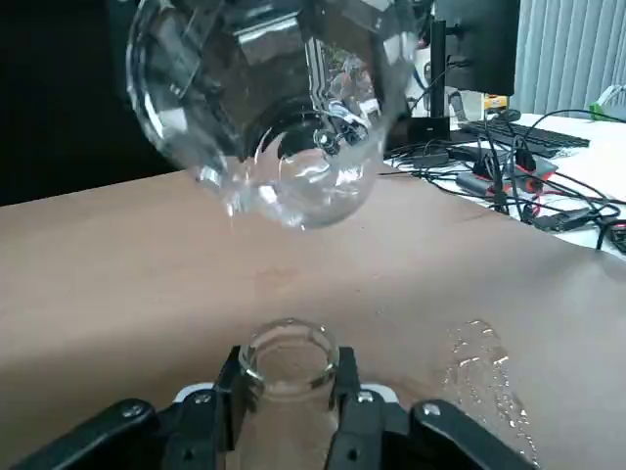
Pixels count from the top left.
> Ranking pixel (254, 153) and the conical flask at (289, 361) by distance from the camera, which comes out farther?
Pixel (254, 153).
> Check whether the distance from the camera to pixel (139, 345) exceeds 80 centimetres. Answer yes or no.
No.
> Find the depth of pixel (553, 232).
55.3 centimetres.
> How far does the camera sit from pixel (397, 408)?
10.5 centimetres.
